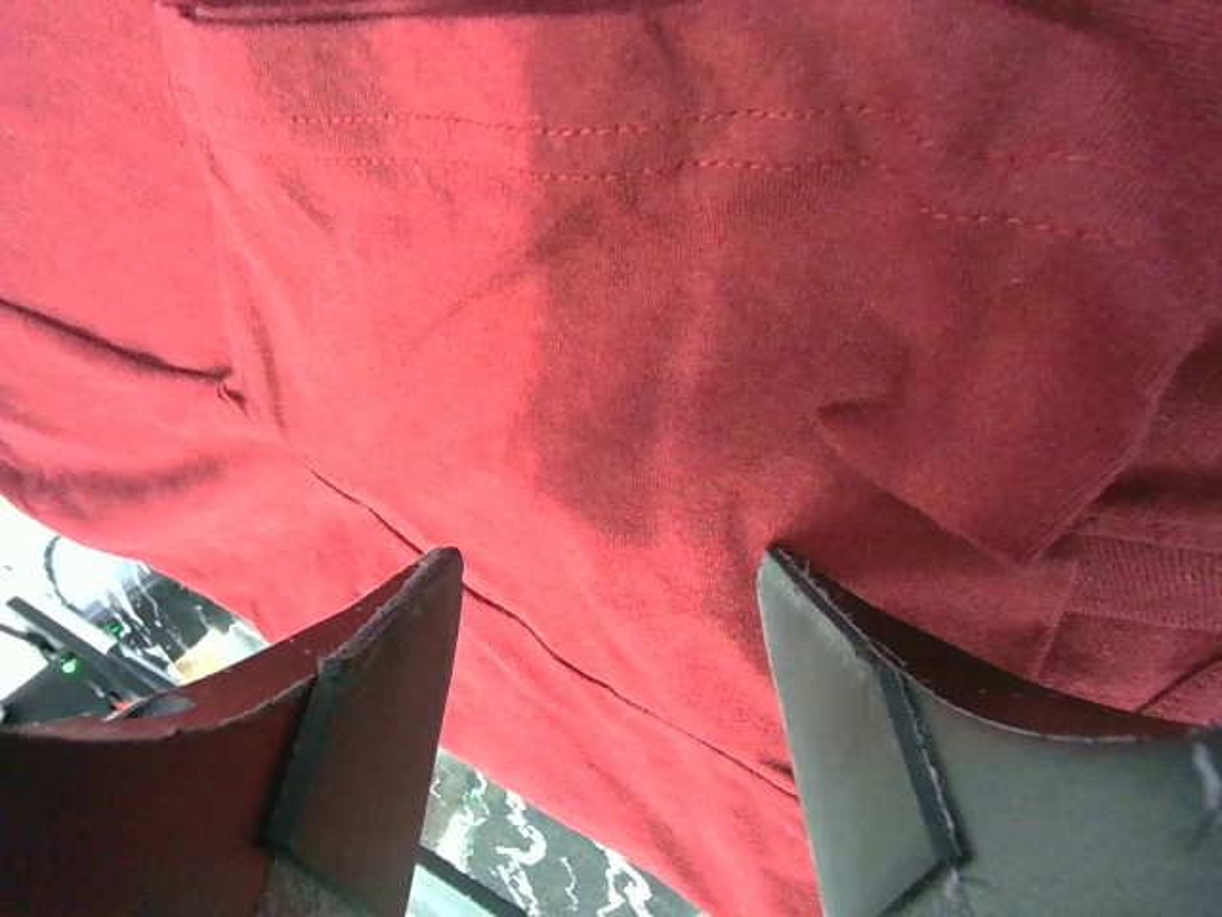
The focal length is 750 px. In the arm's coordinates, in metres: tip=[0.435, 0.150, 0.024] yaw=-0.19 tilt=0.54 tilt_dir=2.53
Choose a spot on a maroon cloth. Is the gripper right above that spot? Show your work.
Maroon cloth: pixel (604, 297)
Where the gripper would land: (628, 539)
Gap right in the picture ≈ -0.009 m
Gap up in the picture ≈ 0.048 m
Picture right, in the arm's axes = (cos(yaw), sin(yaw)) = (cos(-0.19), sin(-0.19)) = (0.982, -0.189)
Picture up, in the arm's axes = (-sin(yaw), cos(yaw)) = (0.189, 0.982)
Move = gap right × picture right + gap up × picture up = -0.009 × (0.982, -0.189) + 0.048 × (0.189, 0.982) = (0.000, 0.049) m
Target = tip + move = (0.435, 0.150) + (0.000, 0.049) = (0.435, 0.199) m
Distance to move = √(0.000² + 0.049²) = 0.049 m
Lined up (within 0.02 m)? 0.049 ≥ 0.02, so no
